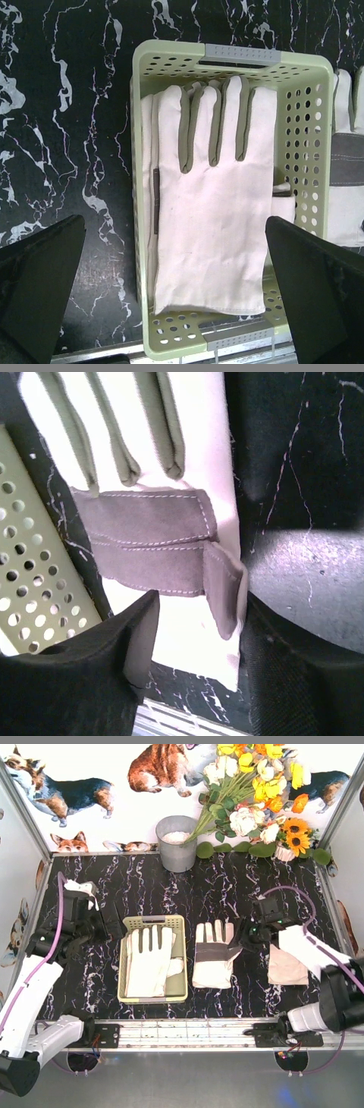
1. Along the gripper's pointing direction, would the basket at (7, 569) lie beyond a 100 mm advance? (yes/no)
no
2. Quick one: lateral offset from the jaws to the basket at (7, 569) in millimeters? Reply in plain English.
The TCP must translate sideways to align with the basket at (7, 569), by 145 mm to the left.
